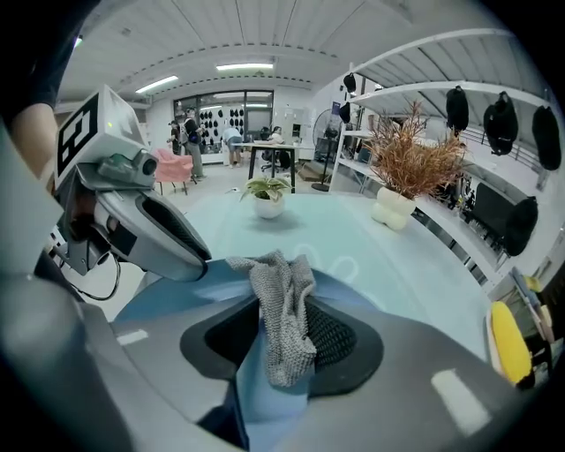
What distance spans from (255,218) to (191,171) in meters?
2.658

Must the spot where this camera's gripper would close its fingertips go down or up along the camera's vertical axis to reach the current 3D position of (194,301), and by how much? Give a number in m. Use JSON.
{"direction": "down", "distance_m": 0.024}

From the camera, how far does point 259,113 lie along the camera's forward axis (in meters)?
3.491

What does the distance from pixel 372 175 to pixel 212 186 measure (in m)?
2.524

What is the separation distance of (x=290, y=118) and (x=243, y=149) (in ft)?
5.810

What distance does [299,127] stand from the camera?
11.586 feet

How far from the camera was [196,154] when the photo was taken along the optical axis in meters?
2.135

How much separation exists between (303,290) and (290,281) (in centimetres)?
1.3

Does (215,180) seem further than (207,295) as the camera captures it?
Yes

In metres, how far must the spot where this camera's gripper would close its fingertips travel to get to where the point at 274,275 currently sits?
0.013

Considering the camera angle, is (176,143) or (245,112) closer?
(176,143)

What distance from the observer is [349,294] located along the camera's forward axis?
0.108 meters

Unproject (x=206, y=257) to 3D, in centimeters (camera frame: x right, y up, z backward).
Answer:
(-7.6, -3.0, -12.3)

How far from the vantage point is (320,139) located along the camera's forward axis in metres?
3.703

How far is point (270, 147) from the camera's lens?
113.6 centimetres

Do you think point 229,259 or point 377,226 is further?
point 377,226

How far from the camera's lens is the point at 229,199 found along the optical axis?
1.055ft

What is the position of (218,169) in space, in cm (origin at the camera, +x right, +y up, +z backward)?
(-176.8, 165.3, -339.3)

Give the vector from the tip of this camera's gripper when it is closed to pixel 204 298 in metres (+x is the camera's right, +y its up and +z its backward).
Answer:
(-0.074, -0.022, -0.013)

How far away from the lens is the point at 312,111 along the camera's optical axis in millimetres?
3290

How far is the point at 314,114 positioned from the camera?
10.968ft

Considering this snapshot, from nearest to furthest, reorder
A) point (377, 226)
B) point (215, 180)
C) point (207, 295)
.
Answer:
point (207, 295) < point (377, 226) < point (215, 180)

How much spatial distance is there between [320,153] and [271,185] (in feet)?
14.376

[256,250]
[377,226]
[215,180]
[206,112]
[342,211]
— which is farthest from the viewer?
[206,112]

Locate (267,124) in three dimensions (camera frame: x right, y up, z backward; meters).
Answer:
(-0.455, 3.418, -3.696)

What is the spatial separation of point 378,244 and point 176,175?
2.673 meters

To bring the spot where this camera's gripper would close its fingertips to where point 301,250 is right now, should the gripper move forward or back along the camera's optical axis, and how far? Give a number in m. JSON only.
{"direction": "forward", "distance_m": 0.088}
